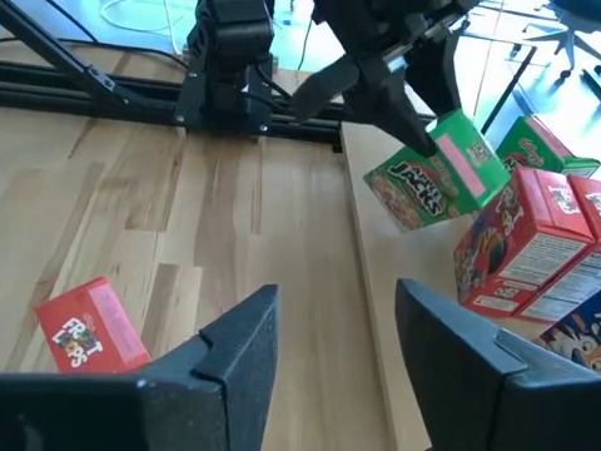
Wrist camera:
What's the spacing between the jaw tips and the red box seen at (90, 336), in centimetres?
It's 18.3 centimetres.
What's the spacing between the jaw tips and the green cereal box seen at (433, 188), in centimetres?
It's 26.0 centimetres.
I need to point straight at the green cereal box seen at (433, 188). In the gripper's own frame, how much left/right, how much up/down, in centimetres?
The gripper should go 10.1 centimetres right and 3.6 centimetres down.
